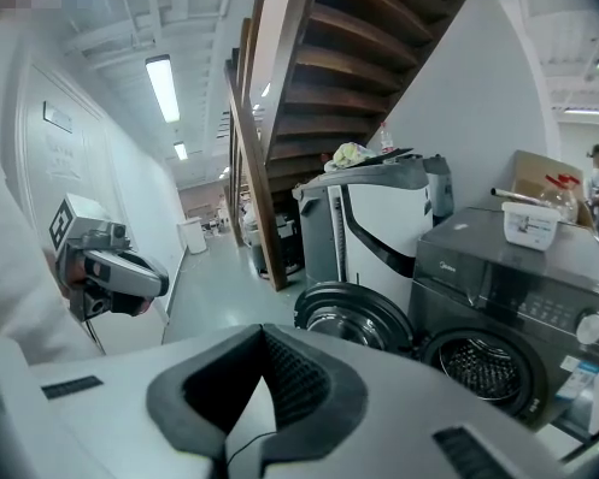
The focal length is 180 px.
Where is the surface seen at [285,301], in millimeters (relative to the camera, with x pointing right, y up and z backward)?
(-132, -613, -1745)

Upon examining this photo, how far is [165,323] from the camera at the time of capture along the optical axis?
1.449m

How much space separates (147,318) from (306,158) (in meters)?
2.164

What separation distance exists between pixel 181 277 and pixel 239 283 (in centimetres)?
126.6

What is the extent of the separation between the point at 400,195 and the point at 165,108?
2.458 metres

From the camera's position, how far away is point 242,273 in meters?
2.483

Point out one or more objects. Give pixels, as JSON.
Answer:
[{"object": "wooden stair", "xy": [363, 41]}, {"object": "bare drum", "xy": [479, 368]}]

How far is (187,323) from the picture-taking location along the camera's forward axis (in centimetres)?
152.1

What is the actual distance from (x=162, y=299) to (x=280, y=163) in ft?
6.338

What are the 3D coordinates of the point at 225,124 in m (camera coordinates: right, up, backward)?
(-1.388, 2.324, -3.091)

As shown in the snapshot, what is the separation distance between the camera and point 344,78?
1.137 meters

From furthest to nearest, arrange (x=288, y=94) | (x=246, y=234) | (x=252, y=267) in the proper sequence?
(x=252, y=267) → (x=246, y=234) → (x=288, y=94)

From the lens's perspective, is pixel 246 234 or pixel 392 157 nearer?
pixel 392 157

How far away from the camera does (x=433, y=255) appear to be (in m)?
0.458

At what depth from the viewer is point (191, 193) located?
13.005ft

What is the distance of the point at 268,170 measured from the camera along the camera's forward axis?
1667 mm

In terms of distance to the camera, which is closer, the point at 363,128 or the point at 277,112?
the point at 277,112

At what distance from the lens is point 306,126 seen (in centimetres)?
141.0
